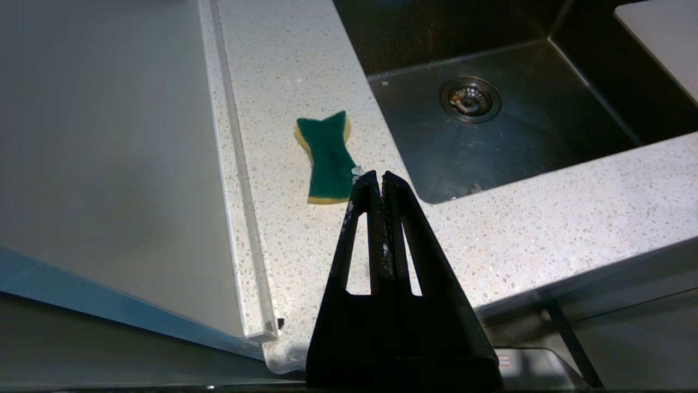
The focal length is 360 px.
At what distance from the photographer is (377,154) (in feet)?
1.200

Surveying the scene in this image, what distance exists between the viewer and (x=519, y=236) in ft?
1.061

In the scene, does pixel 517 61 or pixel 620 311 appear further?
pixel 620 311

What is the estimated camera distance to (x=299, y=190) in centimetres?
35.1

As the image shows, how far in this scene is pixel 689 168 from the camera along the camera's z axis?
352 mm

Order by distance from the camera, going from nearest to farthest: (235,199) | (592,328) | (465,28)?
(235,199) < (465,28) < (592,328)

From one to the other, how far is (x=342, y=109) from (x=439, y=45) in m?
0.286

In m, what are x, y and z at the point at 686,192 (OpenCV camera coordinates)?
(0.330, -0.011, 0.340)

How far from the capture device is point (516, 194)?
1.124 feet

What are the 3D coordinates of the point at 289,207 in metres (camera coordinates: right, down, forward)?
(-0.055, 0.004, 0.342)

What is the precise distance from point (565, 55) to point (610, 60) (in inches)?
3.27

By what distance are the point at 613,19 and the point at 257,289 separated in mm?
597

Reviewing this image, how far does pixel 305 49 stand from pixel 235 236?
0.271 meters

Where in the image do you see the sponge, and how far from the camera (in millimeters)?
[326, 158], 355 millimeters

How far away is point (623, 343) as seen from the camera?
31.36 inches

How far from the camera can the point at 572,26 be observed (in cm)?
55.8

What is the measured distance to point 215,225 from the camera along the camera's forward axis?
25.7 centimetres

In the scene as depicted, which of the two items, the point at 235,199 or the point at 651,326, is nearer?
the point at 235,199
